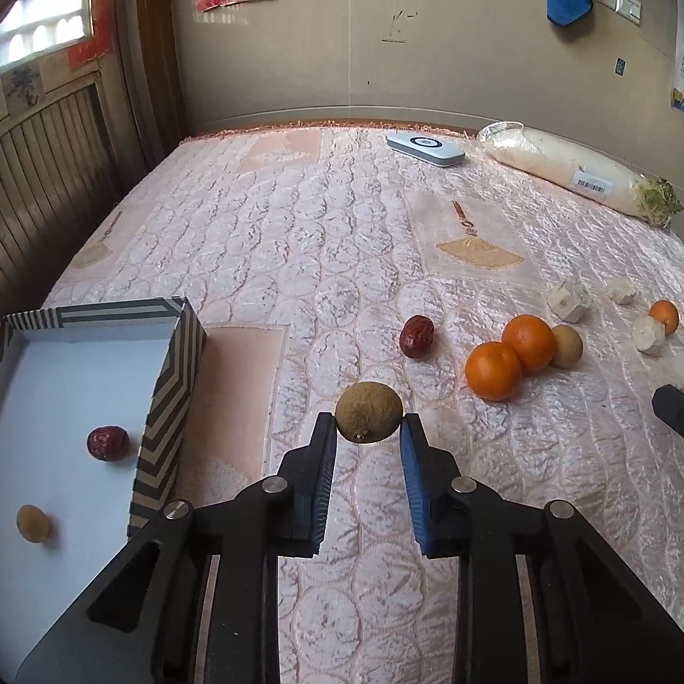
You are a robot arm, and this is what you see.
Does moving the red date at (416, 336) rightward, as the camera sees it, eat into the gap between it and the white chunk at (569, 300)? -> Yes.
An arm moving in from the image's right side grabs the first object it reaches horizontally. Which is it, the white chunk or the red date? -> The white chunk.
